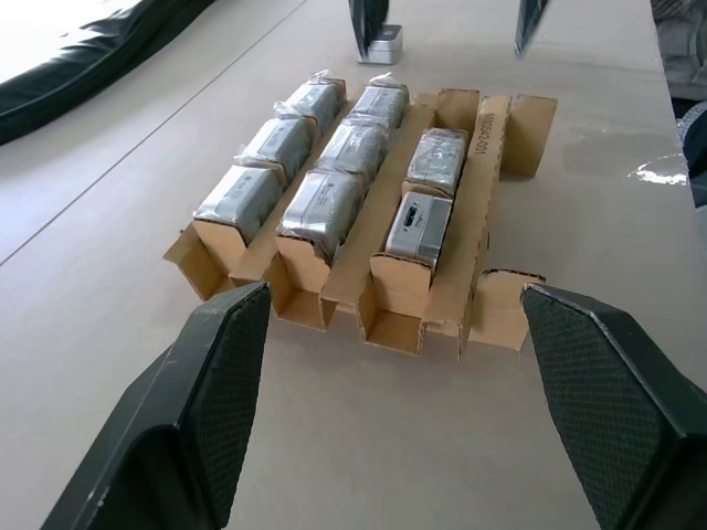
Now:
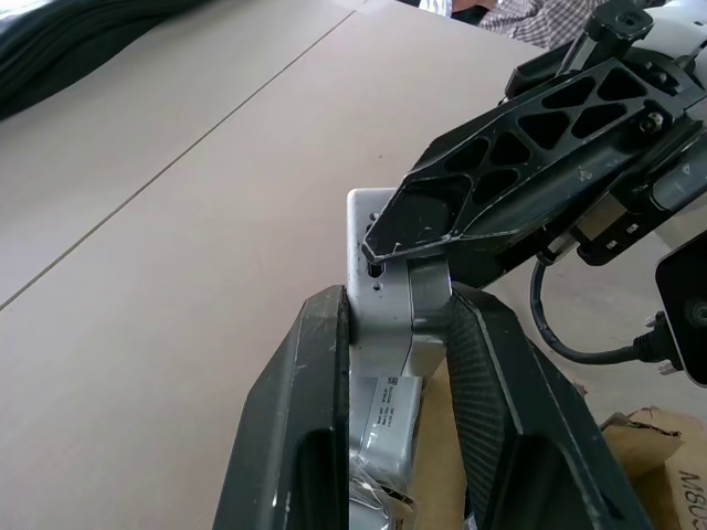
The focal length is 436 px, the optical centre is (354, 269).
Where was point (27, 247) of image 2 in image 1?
[150, 106]
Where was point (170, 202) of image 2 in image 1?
[223, 76]
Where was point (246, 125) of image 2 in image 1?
[270, 33]
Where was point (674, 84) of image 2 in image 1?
out of view
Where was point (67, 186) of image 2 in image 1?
[166, 79]
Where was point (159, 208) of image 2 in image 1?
[217, 80]
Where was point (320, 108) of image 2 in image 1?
[321, 14]
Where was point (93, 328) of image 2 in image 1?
[186, 129]
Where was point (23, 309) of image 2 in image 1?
[152, 127]
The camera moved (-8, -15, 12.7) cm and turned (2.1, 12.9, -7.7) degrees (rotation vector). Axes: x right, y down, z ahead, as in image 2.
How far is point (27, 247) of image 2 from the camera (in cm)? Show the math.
Same point in image 1: (150, 106)
Lens distortion: too large to triangulate
Depth by eye ≈ 21.2 cm
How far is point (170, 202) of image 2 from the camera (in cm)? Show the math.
Same point in image 1: (223, 76)
Lens distortion: small
Without the rotation = (223, 76) rotated by (-2.1, -12.9, 7.7) degrees = (139, 54)
Disparity in y = 54 - 202 = -148 px
Pixels from centre = 54 - 269 = -215 px
Depth = (focal length * move down - pixels from centre * move ahead) / disparity = (436 * (-15) - (-215) * 12.7) / (-148) = (-6540 - (-2730.5)) / (-148) = -3809.5 / (-148) = 25.7 cm
